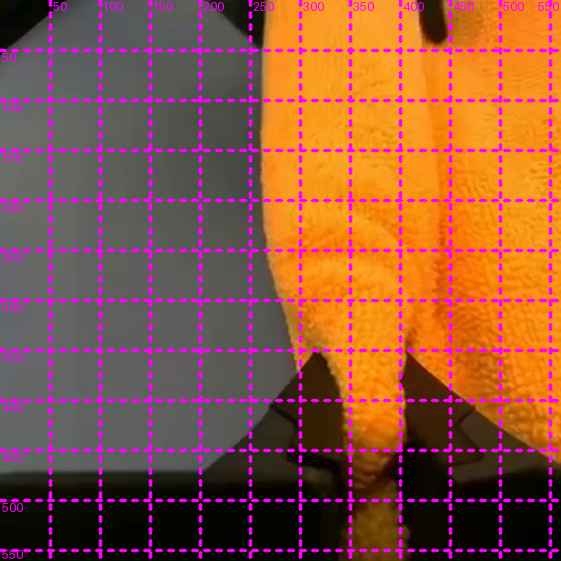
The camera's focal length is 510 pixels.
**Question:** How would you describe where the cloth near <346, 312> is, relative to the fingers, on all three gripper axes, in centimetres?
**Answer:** 0 cm to the left / 2 cm up / 1 cm back

